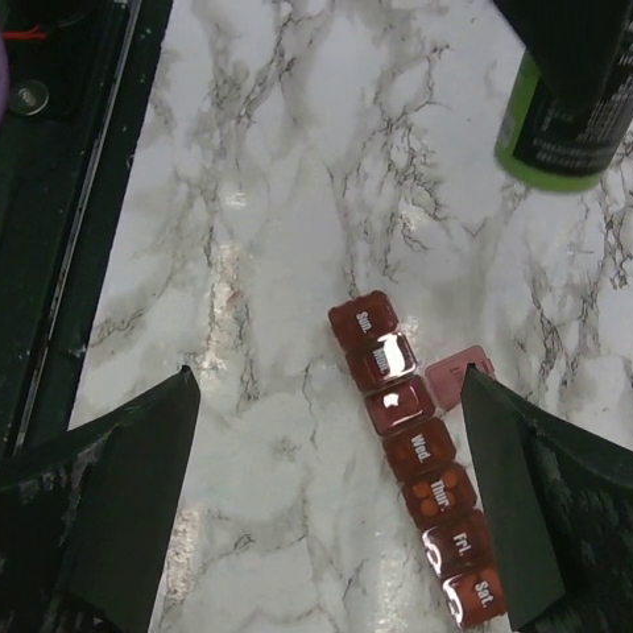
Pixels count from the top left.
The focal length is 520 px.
**Question:** Is the green bottle on the left or right of the gripper as seen in the photo?
**Answer:** right

**Question:** Along the viewing direction, how far away is the reddish-brown pill-organiser strip located at (438,488) (cm)? Number only.
**Answer:** 30.0

**Question:** Which way should I jog the tool to line it up with the reddish-brown pill-organiser strip located at (438,488), left or right?
**Answer:** right

**Question:** Advance the TCP 6 cm along its approach direction: would it remain short of the green bottle? True or false?
**Answer:** True

